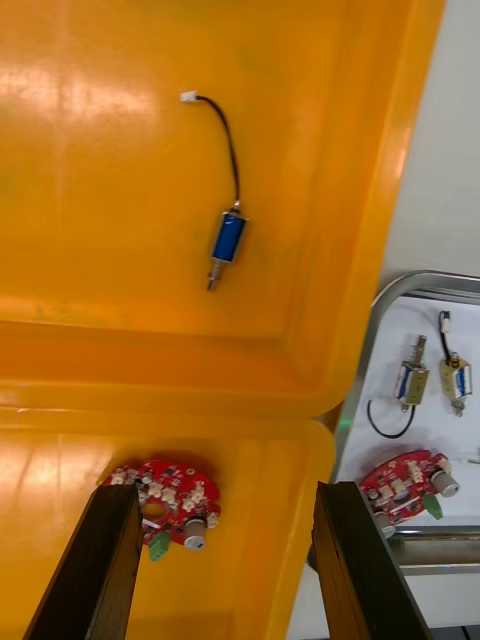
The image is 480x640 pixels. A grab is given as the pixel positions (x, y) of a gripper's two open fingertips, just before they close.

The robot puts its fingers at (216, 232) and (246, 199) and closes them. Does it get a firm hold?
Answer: No

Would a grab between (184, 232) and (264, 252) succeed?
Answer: Yes

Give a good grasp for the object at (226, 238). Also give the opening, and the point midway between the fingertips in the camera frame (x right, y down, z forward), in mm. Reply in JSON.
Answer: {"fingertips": [[195, 240], [251, 252]], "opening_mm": 37, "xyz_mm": [-4, -40, 246]}

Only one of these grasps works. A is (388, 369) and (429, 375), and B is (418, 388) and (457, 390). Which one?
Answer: A

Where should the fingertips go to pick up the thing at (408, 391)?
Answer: [[384, 371], [431, 378]]

